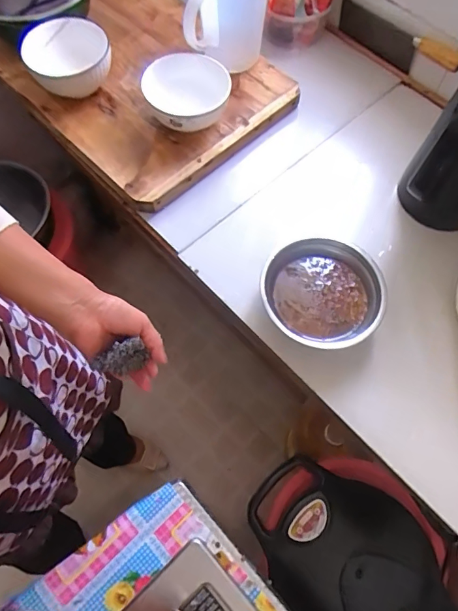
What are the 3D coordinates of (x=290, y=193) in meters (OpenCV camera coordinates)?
(0.116, -0.212, 0.835)

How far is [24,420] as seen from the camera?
53.2 cm

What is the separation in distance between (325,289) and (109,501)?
886 millimetres

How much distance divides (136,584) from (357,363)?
1.482 ft

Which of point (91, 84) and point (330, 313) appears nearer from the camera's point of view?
point (330, 313)

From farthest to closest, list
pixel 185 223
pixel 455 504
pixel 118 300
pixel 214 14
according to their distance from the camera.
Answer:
pixel 185 223
pixel 214 14
pixel 455 504
pixel 118 300

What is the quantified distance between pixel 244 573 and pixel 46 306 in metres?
0.478

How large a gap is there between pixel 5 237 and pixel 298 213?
533 millimetres

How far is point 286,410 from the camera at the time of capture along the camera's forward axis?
51.29 inches

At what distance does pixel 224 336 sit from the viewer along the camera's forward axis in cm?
138.6

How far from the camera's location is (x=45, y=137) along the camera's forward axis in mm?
1389

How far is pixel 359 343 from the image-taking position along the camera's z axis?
647 millimetres

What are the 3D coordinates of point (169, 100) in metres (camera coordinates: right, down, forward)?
(-0.107, -0.368, 0.794)

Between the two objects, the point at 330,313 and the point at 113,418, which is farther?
the point at 113,418

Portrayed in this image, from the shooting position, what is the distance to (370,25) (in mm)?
897

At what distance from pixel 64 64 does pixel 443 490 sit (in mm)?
907

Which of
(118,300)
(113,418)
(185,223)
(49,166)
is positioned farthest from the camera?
(49,166)

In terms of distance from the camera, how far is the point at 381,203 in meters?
0.800

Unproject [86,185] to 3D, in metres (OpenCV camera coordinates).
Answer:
(-0.473, -0.399, 1.462)

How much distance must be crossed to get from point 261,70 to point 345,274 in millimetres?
450

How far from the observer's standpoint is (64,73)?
2.522ft

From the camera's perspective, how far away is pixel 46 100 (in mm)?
826

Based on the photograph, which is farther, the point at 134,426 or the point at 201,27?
the point at 134,426
